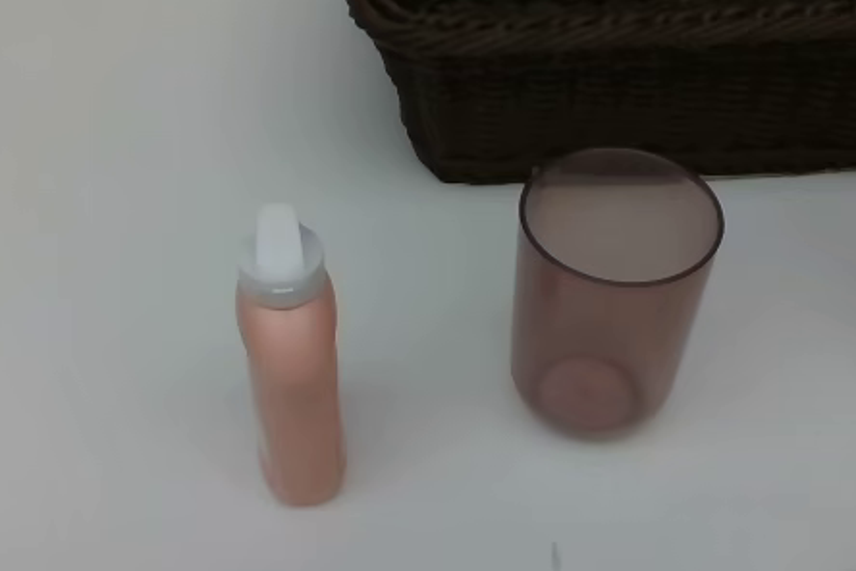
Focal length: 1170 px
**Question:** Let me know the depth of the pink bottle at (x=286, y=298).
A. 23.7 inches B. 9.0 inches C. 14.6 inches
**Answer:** C

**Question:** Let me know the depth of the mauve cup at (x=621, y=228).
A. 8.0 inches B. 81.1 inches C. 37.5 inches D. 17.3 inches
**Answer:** D

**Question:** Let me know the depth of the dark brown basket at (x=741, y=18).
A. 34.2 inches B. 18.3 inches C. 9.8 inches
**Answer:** B

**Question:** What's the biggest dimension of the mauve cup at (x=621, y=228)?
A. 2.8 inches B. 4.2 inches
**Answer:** B

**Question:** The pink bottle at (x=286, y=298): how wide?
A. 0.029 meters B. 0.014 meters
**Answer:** A

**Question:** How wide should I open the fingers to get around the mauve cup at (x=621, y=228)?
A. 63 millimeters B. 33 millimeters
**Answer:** A

